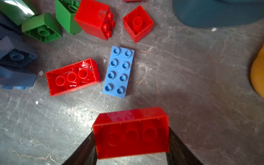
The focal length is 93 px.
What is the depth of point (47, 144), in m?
0.142
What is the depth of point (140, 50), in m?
0.149
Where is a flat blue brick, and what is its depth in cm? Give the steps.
Location: (118, 71)
Edges: (113, 95), (123, 47)
Size in pixels = √((123 − 113)² + (95 − 47)²) = 49 px
Physical size ≈ 6.3 cm
Depth = focal length × physical size ÷ size in pixels = 93 × 6.3 ÷ 49 = 12.0 cm
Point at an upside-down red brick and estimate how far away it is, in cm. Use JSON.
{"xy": [73, 77], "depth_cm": 13.1}
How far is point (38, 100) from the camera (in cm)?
14.6
